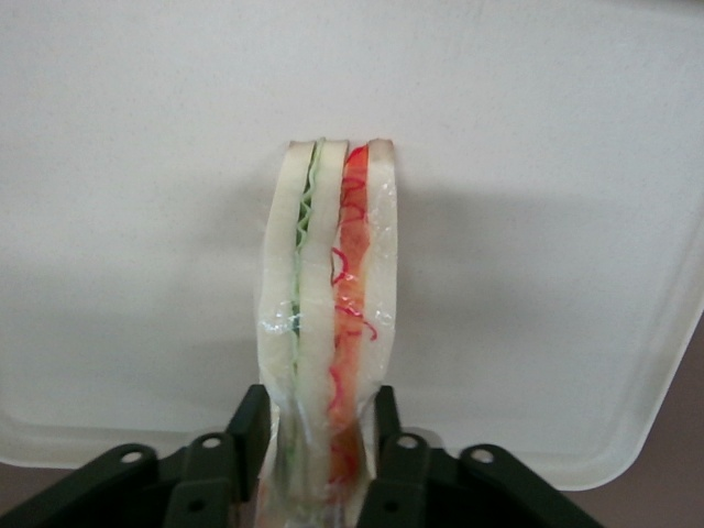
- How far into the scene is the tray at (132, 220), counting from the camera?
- ~19.5 centimeters
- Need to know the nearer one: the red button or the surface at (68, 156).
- I can't tell, because I don't see any red button.
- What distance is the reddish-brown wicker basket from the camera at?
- The camera can't see the reddish-brown wicker basket from here.
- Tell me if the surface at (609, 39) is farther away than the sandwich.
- yep
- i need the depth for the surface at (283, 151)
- ~18.9 centimeters
